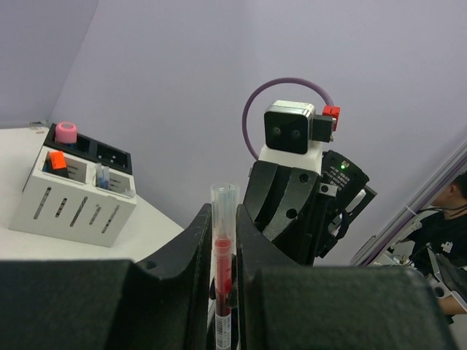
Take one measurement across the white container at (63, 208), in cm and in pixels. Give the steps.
Physical size: about 16.3 cm
Edge pixels: (64, 239), (91, 162)
Size in pixels = sqrt((91 - 64)^2 + (239 - 162)^2) = 82 px
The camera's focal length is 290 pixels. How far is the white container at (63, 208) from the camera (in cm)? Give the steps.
Depth = focal length * physical size / size in pixels = 290 * 16.3 / 82 = 57.6 cm
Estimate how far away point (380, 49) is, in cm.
69.3
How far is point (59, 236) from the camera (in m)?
0.559
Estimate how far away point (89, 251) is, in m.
0.581
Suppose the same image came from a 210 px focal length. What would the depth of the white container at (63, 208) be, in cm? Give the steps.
Depth = focal length * physical size / size in pixels = 210 * 16.3 / 82 = 41.7 cm
